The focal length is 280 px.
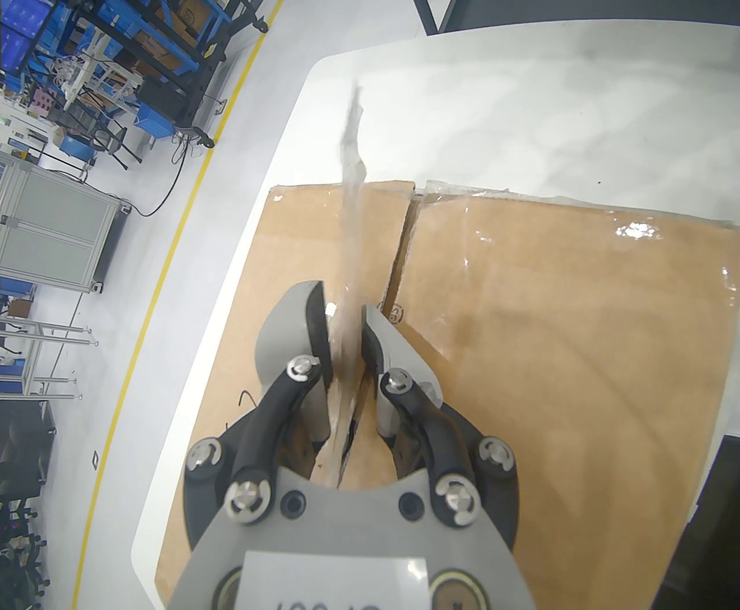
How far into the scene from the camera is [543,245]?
0.11 m

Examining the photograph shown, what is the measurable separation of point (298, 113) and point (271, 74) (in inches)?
71.79

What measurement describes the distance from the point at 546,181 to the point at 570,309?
0.23 m

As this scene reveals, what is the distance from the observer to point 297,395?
0.273 feet

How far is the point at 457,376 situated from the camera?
4.55 inches

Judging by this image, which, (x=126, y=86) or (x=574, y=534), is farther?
(x=126, y=86)

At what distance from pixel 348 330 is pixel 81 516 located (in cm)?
338.1

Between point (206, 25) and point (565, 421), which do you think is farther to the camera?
point (206, 25)

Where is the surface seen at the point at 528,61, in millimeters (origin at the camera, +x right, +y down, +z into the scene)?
(194, -276, 284)

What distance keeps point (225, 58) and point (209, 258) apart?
1.90m

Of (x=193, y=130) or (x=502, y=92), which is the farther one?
(x=193, y=130)

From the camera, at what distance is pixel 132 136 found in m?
3.15

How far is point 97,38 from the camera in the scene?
1654 mm

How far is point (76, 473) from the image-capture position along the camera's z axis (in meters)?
2.18

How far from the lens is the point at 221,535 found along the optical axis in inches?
2.05

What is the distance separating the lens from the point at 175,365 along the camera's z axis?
5.419ft

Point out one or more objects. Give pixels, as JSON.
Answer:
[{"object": "clear tape strip", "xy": [350, 190]}]

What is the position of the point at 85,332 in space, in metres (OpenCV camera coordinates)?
(-2.583, 0.213, 2.527)
